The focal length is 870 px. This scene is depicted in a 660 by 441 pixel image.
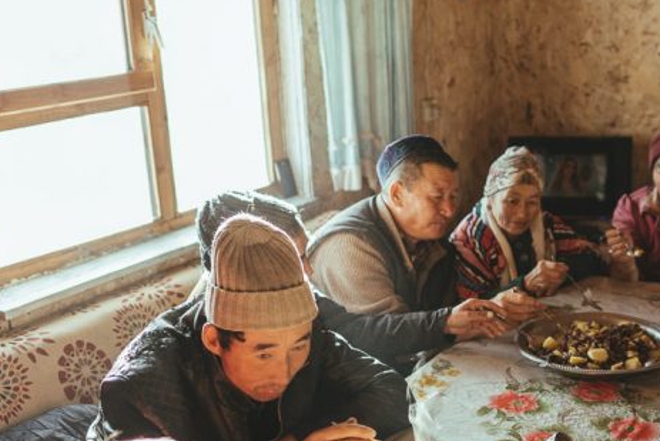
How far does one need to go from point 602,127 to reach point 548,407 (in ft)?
10.6

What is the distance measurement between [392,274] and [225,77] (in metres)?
1.45

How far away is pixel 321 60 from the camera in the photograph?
410 centimetres

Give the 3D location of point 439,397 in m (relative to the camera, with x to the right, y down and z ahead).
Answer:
(0.28, 0.44, 2.15)

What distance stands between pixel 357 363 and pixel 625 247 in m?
1.29

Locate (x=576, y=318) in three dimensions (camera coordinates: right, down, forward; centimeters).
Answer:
(74, 30, 254)

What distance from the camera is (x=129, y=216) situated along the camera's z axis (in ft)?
11.9

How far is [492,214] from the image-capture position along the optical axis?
9.90 ft

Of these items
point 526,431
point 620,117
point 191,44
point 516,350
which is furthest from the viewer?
point 620,117

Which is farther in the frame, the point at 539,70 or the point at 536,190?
the point at 539,70

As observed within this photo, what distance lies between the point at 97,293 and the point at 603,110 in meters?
3.06

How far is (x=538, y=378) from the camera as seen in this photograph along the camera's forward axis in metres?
2.20

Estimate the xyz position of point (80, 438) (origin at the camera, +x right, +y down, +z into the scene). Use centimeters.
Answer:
(-70, 62, 264)

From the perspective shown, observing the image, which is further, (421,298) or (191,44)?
(191,44)

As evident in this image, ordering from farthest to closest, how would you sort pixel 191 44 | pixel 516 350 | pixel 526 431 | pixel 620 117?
1. pixel 620 117
2. pixel 191 44
3. pixel 516 350
4. pixel 526 431

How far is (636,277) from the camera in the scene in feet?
9.89

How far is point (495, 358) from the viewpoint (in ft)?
7.73

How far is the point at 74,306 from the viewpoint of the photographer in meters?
3.14

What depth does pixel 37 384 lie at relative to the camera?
277 cm

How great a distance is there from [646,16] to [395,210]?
250cm

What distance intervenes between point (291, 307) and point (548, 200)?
3263mm

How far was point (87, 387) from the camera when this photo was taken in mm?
2892

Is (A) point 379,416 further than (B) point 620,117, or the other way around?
(B) point 620,117
